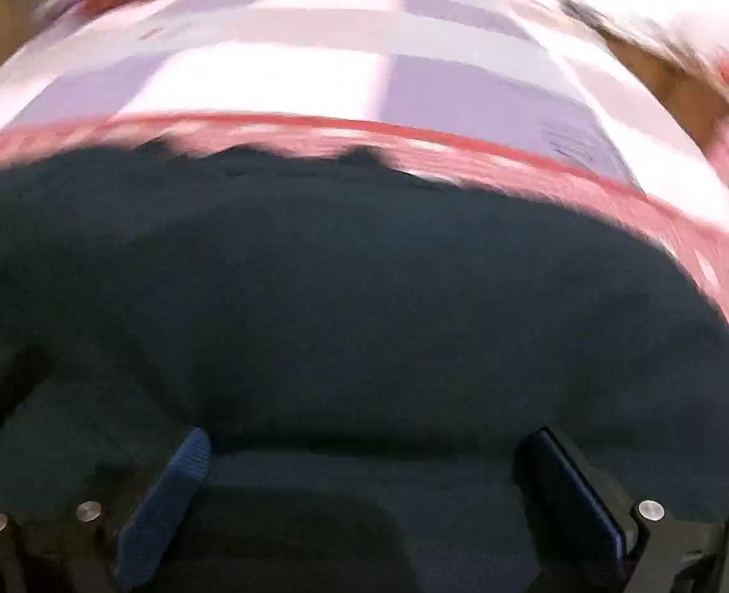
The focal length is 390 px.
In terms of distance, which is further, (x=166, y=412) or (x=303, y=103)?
(x=303, y=103)

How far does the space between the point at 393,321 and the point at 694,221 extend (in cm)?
47.4

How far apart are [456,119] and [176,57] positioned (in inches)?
16.82

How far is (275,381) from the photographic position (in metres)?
0.114

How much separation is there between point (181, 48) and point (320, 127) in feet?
1.229

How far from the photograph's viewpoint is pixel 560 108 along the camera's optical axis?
438 millimetres

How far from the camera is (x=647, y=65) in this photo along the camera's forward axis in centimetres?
103.6

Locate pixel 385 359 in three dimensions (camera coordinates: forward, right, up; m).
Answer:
(0.121, 0.007, -0.020)

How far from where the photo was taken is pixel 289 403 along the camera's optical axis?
0.112 metres

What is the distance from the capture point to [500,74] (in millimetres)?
476

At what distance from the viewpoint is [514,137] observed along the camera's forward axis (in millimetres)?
364

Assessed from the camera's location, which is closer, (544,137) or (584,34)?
(544,137)

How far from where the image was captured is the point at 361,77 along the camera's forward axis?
16.21 inches

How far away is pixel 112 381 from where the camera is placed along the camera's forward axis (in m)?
0.113

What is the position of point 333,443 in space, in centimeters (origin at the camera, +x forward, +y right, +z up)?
(11.0, -0.9, -4.4)

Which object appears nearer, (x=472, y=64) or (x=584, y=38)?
(x=472, y=64)

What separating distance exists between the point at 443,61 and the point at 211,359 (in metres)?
0.531

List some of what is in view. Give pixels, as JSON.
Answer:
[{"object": "garment", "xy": [388, 294]}]
